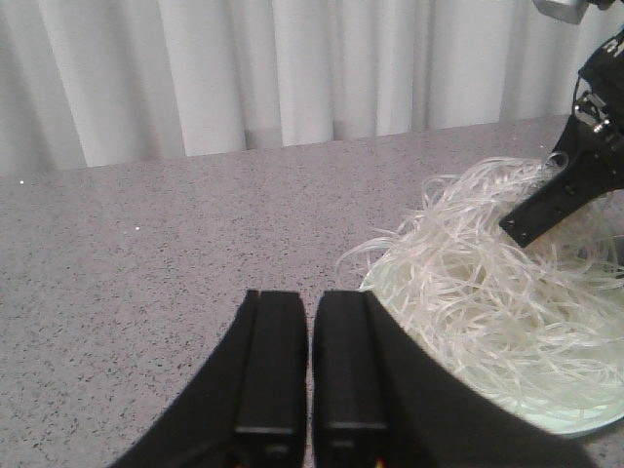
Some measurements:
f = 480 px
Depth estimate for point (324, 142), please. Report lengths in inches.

25.4

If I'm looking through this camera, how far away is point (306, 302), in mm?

362

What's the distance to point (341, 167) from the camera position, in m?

0.574

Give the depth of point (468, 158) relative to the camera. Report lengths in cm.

57.0

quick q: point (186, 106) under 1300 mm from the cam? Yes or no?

Yes.

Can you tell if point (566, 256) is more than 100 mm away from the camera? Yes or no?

Yes.

